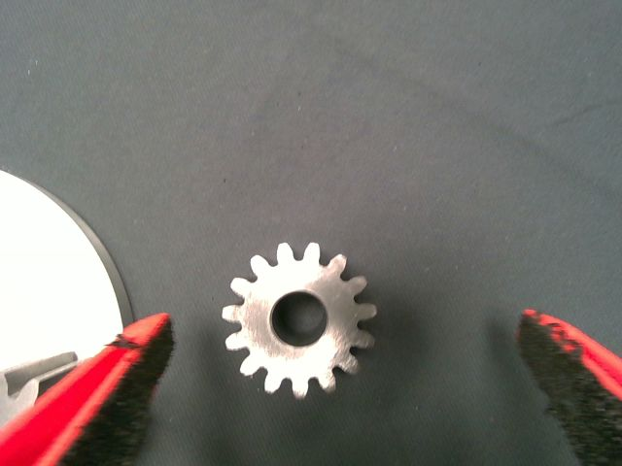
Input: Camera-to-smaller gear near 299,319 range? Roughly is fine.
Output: 12 centimetres.
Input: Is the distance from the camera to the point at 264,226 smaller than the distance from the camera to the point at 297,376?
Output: No.
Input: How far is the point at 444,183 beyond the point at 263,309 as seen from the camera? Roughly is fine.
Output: 3 centimetres.
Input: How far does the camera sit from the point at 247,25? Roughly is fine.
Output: 14 centimetres.
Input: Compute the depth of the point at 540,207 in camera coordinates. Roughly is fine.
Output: 13 centimetres.
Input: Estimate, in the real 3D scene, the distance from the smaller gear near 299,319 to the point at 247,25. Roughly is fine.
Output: 11 centimetres.
